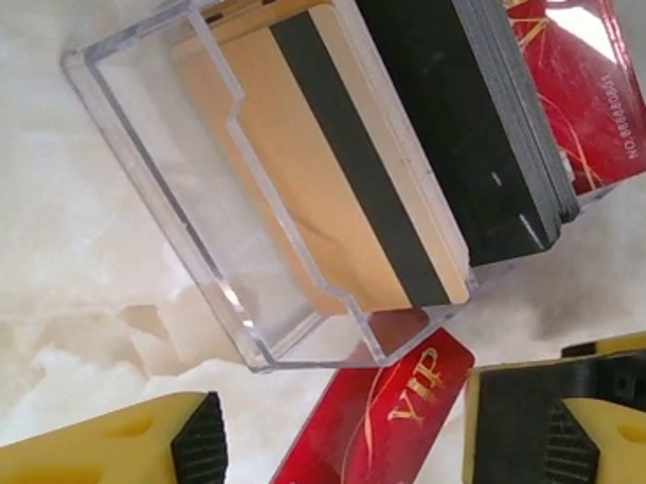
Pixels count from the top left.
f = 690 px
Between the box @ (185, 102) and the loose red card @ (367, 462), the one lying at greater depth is the loose red card.
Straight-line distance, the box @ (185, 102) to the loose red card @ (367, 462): 0.134 meters.
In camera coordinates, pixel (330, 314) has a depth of 0.218 meters.
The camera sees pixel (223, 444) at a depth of 0.101 meters.
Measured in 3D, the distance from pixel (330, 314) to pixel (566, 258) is 0.126 meters.
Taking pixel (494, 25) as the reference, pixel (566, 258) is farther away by 0.125 meters.
